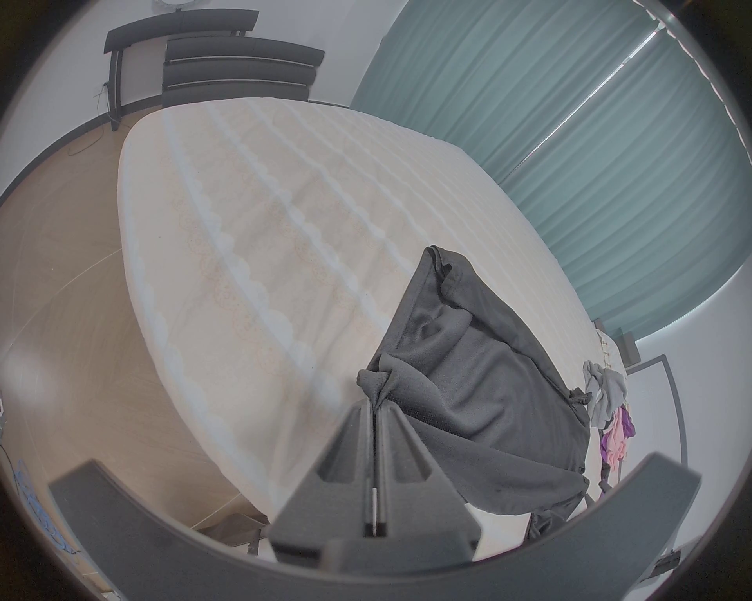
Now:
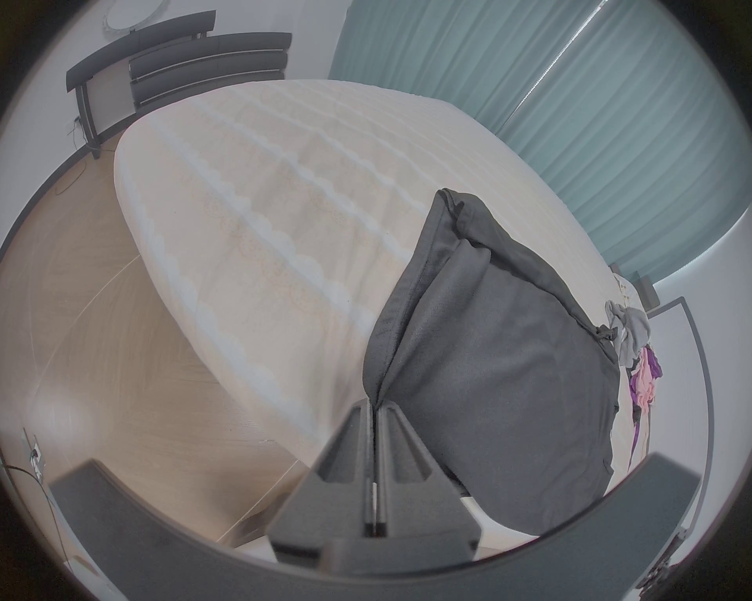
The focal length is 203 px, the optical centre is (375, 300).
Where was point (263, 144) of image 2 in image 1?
[261, 174]
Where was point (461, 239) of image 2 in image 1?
[443, 304]
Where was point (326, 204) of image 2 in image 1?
[310, 255]
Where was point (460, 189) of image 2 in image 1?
[450, 247]
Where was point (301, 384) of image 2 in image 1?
[256, 442]
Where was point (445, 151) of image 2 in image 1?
[444, 202]
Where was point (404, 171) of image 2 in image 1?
[398, 224]
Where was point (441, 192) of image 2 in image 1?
[429, 250]
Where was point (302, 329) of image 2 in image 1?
[263, 390]
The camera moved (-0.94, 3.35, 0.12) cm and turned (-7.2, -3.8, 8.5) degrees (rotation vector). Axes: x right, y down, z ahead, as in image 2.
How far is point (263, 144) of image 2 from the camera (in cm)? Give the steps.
In image 1: (261, 174)
Lens distortion: too large to triangulate
Estimated depth ≈ 17.8 cm
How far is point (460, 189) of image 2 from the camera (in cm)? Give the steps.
In image 1: (450, 247)
Lens distortion: too large to triangulate
Estimated depth ≈ 27.9 cm
